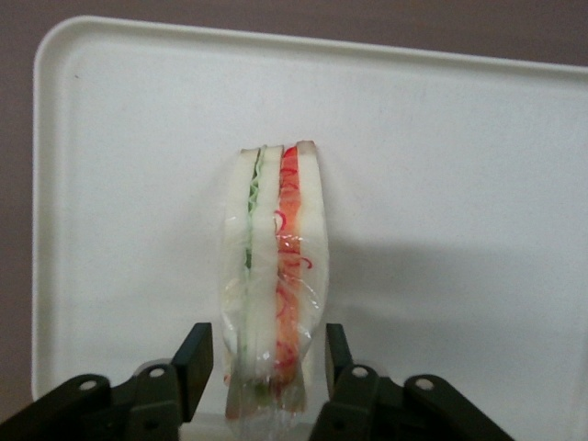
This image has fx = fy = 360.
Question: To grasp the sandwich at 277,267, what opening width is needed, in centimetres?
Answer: ~4.6 cm

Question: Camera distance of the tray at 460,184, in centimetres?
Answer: ~22.5 cm

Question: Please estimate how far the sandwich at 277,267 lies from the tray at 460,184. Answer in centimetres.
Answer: ~14.1 cm

